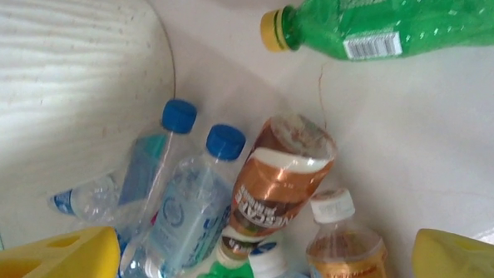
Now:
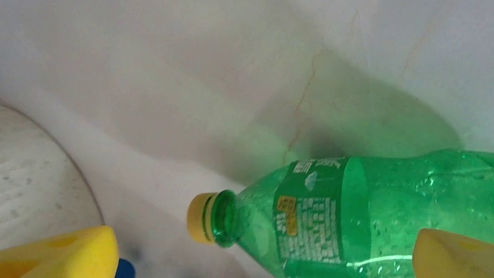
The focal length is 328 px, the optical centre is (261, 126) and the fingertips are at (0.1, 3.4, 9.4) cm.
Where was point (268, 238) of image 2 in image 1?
out of view
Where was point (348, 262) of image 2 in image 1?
out of view
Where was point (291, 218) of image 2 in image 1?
out of view
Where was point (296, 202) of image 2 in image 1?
out of view
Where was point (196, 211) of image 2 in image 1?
[268, 22]
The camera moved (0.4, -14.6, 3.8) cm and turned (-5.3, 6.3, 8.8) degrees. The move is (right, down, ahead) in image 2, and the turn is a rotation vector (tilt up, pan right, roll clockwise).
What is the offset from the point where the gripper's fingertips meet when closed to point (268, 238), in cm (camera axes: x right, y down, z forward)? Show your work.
Same point in image 1: out of view, so can't triangulate
Depth ≈ 14.8 cm
Right of the camera = (x − centre x) × depth ÷ focal length = (268 − 261) × 14.8 ÷ 328 = 0.3 cm
Down from the camera = (y − centre y) × depth ÷ focal length = (238 − 126) × 14.8 ÷ 328 = 5.1 cm
From the fingertips = (right, down, depth) − fingertips = (0.3, 5.1, 14.8) − (0.1, 3.4, 9.4) = (0.2, 1.7, 5.4) cm
Would the fingertips close on that exact spot? no
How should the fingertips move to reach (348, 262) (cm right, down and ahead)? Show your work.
Same point in image 1: out of view, so can't triangulate
Depth ≈ 13.0 cm
Right of the camera = (x − centre x) × depth ÷ focal length = (348 − 261) × 13.0 ÷ 328 = 3.4 cm
Down from the camera = (y − centre y) × depth ÷ focal length = (262 − 126) × 13.0 ÷ 328 = 5.4 cm
From the fingertips = (right, down, depth) − fingertips = (3.4, 5.4, 13.0) − (0.1, 3.4, 9.4) = (3.3, 2.0, 3.6) cm
Would the fingertips close on that exact spot? no
